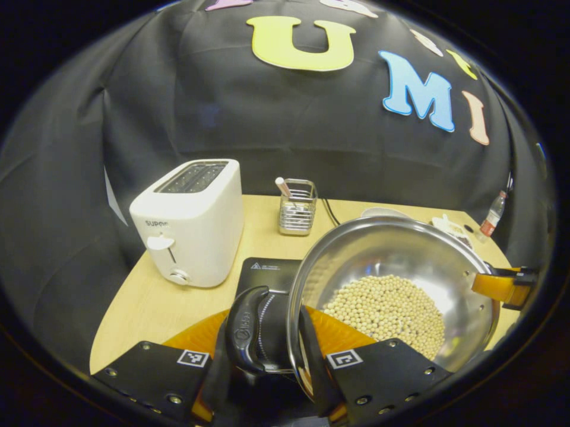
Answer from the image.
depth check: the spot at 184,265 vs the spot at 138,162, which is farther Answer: From the camera's viewpoint, the farther of the spot at 184,265 and the spot at 138,162 is the spot at 138,162.
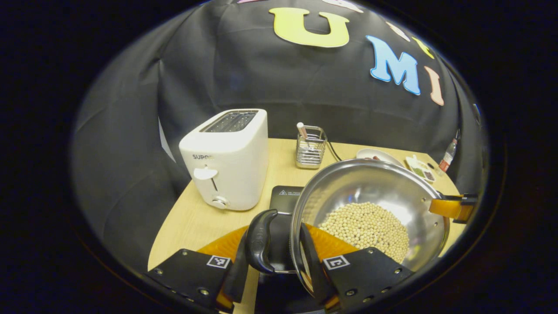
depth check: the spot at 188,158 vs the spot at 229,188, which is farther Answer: From the camera's viewpoint, the farther of the spot at 188,158 and the spot at 229,188 is the spot at 229,188.
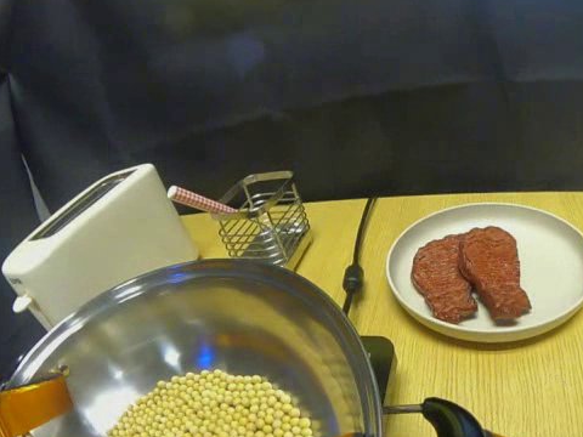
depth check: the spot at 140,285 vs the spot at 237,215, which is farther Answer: From the camera's viewpoint, the farther of the spot at 140,285 and the spot at 237,215 is the spot at 237,215.
